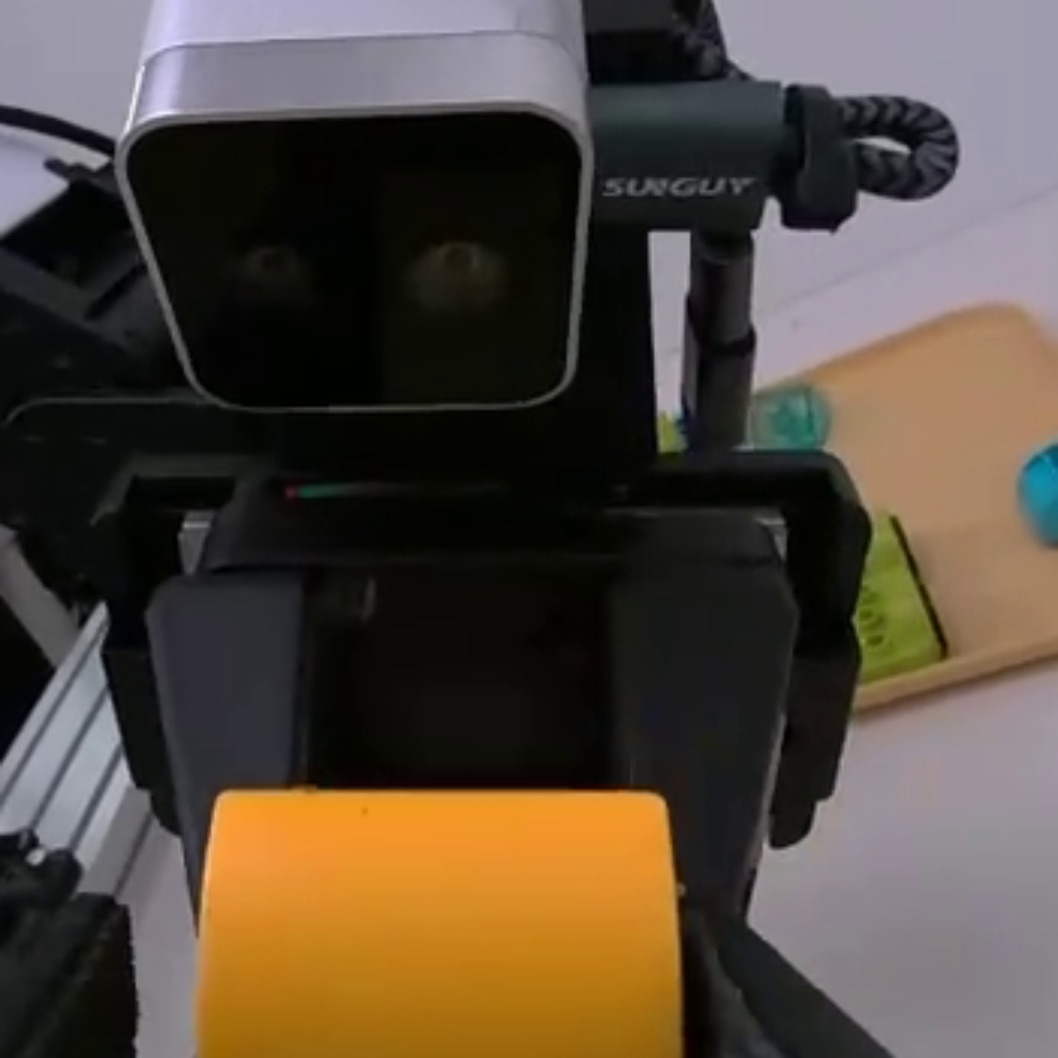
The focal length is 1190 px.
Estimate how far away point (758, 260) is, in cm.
74.8
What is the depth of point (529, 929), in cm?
8.1
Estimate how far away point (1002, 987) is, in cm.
32.4
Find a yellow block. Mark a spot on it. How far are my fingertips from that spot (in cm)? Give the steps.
Where the fingertips would meet: at (389, 953), depth ~ 9.5 cm
Yellow block: at (441, 1026), depth ~ 8.0 cm
Ahead = object depth - fingertip depth = 8.0 - 9.5 = -1.5 cm
Right of the fingertips ~ 0.3 cm
Down from the fingertips ~ -0.1 cm
Straight-line distance = sqrt(ahead**2 + right**2 + down**2) = sqrt((-1.5)**2 + 0.3**2 + (-0.1)**2) = 1.5 cm
